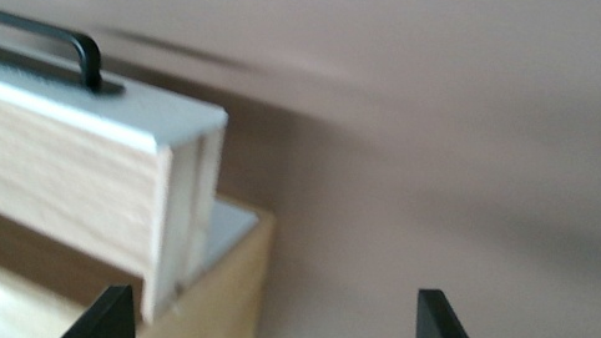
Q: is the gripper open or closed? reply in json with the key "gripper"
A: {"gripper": "open"}
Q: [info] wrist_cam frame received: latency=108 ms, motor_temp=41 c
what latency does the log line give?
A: the log gives a latency of 108 ms.
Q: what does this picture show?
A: it's a blurry close-up of a light wooden piece with a pale panel and a black handle, next to a plain wall or surface, with two dark gripper tips at the bottom edge.
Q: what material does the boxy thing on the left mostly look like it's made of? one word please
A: wood
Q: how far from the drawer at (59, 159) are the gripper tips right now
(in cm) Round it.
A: 28
